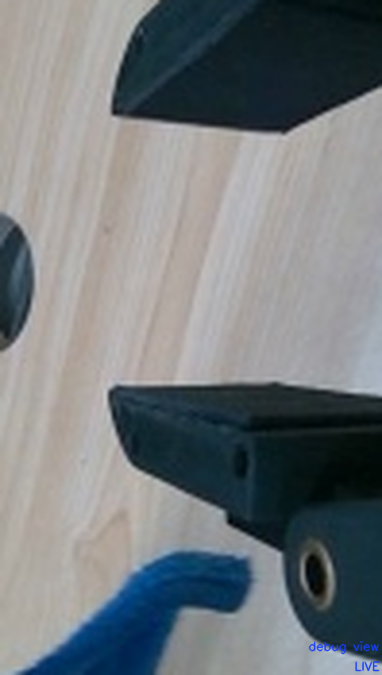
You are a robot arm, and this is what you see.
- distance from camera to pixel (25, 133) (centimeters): 28
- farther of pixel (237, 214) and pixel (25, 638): pixel (25, 638)
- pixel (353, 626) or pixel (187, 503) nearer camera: pixel (353, 626)
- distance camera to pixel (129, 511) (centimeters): 25
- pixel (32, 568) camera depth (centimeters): 28
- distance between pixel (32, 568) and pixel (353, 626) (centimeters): 23
